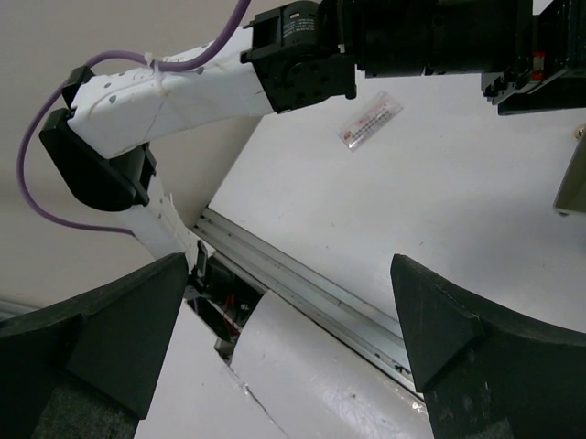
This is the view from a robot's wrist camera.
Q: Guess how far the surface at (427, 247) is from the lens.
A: 49 cm.
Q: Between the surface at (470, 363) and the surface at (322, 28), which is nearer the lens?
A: The surface at (470, 363).
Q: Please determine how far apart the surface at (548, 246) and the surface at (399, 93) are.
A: 37 cm.
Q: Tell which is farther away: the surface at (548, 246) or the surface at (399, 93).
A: The surface at (399, 93).
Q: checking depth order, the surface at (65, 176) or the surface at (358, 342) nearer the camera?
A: The surface at (65, 176).
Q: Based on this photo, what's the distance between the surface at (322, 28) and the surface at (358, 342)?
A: 40 cm.
